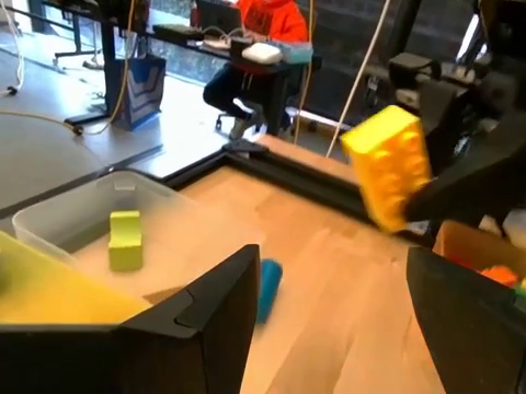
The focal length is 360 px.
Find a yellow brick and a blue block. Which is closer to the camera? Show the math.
Yellow brick: at (382, 143), depth ≈ 16.7 cm
Blue block: at (271, 268), depth ≈ 35.6 cm
Depths: 16.7 < 35.6
Closer to the camera: yellow brick
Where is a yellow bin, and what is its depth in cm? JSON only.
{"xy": [6, 285], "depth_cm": 29.3}
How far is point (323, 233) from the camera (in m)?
0.480
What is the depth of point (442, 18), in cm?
275.9
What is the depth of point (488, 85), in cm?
20.8
